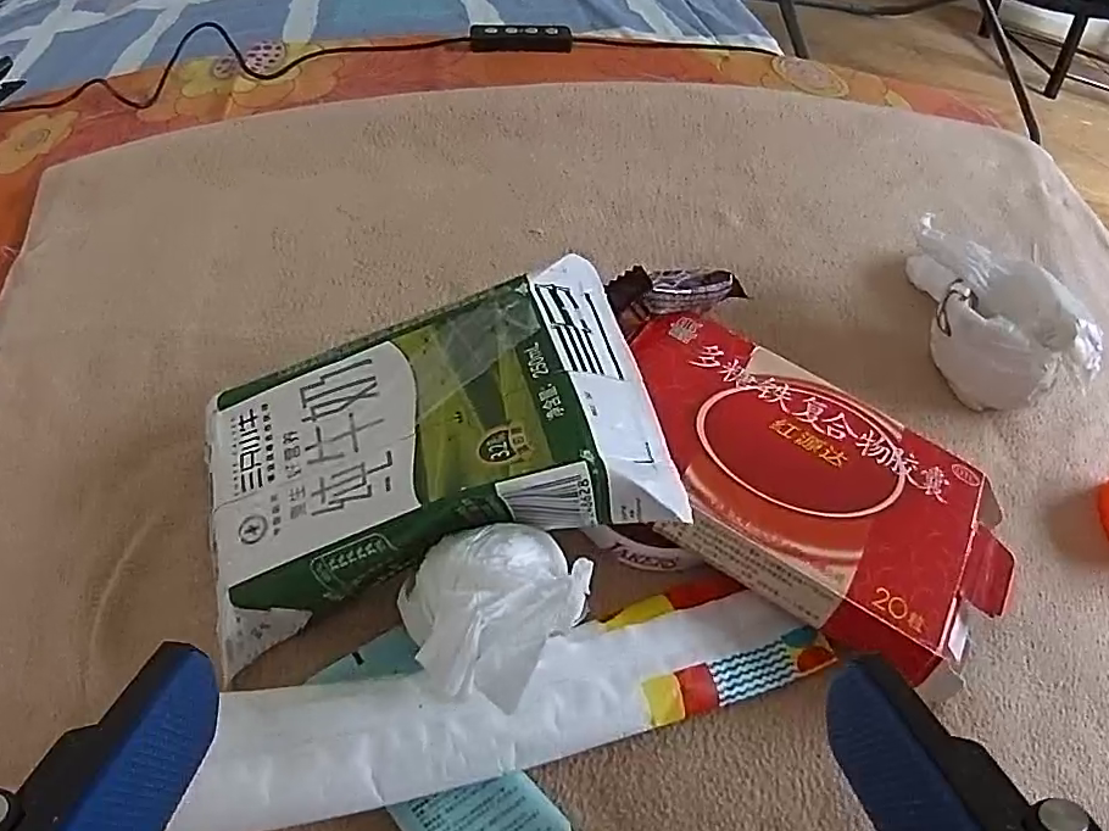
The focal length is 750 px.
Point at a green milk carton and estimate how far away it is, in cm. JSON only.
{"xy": [416, 453], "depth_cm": 19.6}
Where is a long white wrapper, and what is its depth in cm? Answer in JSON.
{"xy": [462, 747], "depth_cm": 17.5}
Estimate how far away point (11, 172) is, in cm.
37.4
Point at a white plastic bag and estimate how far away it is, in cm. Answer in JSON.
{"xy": [993, 338], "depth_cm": 25.2}
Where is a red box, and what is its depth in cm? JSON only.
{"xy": [818, 477], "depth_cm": 21.9}
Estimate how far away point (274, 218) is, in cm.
31.9
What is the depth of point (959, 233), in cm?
35.3
